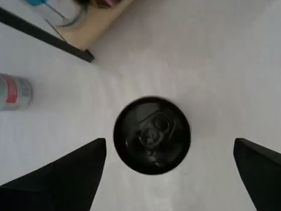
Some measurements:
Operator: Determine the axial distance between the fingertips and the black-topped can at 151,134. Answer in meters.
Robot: 0.020
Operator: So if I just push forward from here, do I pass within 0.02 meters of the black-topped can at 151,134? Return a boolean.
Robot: true
